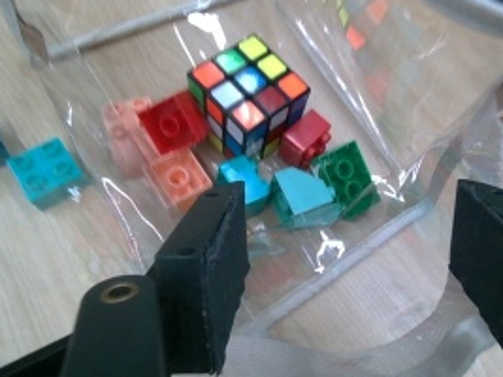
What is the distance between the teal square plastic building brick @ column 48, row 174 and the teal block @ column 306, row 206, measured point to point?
Approximately 15.7 cm.
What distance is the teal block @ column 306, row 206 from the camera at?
Approximately 25.9 cm.
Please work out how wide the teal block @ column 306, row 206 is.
Approximately 3.9 cm.
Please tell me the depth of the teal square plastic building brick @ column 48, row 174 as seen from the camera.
Approximately 24.5 cm.
